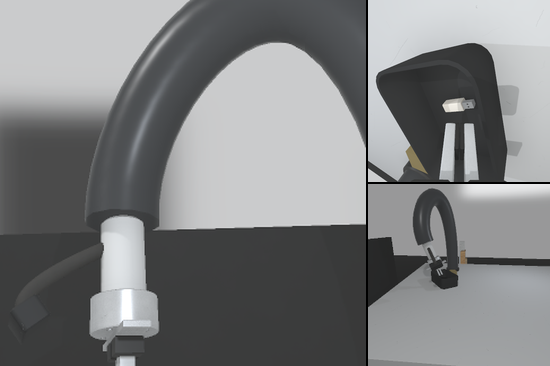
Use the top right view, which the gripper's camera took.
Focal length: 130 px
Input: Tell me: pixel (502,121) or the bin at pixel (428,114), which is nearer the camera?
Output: pixel (502,121)
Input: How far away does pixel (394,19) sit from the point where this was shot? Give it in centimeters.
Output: about 13.8 cm
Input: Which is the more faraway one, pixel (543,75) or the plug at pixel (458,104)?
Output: the plug at pixel (458,104)
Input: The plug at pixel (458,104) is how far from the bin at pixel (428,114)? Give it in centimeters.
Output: about 5.6 cm
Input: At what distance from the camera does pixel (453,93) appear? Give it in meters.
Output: about 0.152 m
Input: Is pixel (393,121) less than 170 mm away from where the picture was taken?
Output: nope
